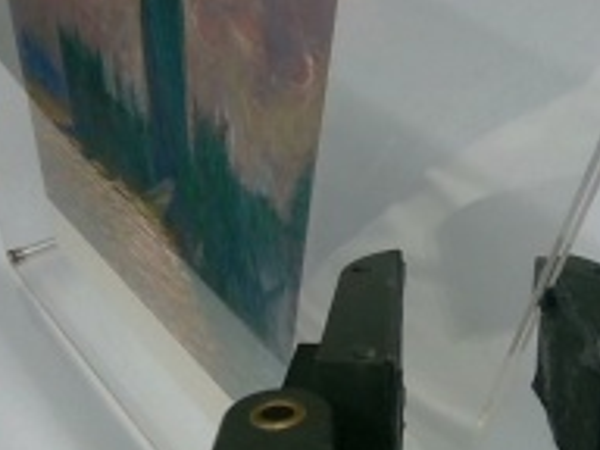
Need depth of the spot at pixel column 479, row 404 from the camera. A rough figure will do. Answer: 12 cm
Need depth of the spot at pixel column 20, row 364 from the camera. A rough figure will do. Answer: 32 cm
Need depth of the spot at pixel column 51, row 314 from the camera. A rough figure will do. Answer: 33 cm
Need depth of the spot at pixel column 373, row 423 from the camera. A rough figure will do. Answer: 8 cm
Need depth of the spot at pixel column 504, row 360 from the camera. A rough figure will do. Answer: 11 cm
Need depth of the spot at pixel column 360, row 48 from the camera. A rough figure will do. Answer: 10 cm
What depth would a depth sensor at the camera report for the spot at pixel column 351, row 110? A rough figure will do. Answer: 12 cm
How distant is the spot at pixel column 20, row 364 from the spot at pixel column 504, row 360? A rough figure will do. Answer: 27 cm
